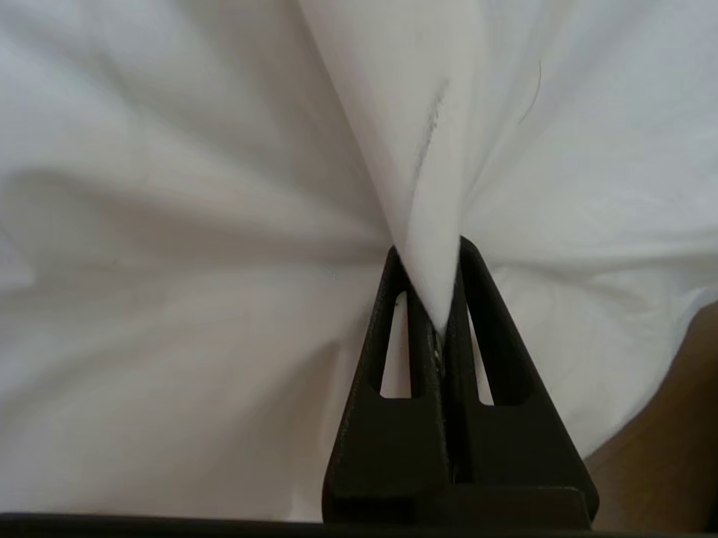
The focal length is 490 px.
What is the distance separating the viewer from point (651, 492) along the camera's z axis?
600 millimetres

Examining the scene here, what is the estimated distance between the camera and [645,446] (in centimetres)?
60.5

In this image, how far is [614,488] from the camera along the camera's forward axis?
1.966 feet

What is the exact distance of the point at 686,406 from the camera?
0.590 m
